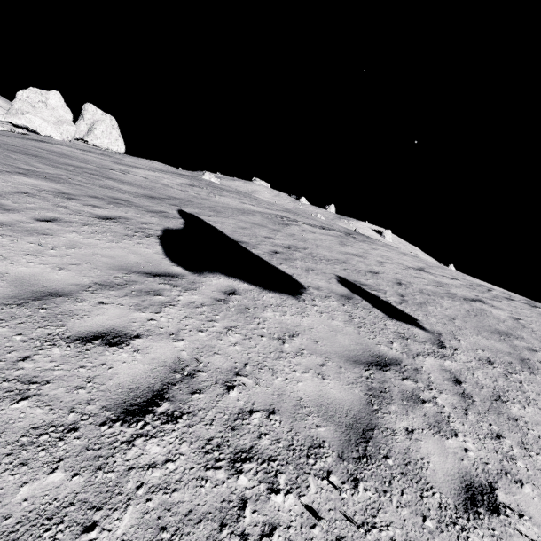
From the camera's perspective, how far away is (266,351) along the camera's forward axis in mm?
3917

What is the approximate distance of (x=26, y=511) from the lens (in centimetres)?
171

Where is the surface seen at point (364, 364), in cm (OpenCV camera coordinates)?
(143, 144, 436)

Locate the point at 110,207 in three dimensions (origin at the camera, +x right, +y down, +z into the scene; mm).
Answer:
(-4530, -1775, 8014)

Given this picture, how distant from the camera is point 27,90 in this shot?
3355cm

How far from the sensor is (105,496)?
74.6 inches

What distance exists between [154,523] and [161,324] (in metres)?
2.25

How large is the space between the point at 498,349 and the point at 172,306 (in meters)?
7.40

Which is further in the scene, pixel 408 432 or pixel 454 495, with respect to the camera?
pixel 408 432

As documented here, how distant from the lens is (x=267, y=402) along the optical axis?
3.07 metres

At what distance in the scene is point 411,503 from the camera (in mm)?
2499

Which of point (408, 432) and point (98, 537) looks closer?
point (98, 537)

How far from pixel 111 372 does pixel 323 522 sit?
2.25m

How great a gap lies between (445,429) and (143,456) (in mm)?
3456

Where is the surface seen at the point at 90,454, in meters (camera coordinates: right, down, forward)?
(-1.31, 1.34, 2.09)

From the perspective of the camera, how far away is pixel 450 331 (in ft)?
22.9

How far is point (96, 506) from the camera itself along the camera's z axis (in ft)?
6.00

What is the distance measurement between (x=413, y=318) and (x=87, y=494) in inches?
276

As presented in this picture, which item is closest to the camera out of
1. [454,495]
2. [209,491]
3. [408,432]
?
[209,491]

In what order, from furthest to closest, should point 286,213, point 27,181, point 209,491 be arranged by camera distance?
1. point 286,213
2. point 27,181
3. point 209,491

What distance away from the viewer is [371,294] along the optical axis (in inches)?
312

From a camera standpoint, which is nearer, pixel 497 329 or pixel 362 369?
pixel 362 369

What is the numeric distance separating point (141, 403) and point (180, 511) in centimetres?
97
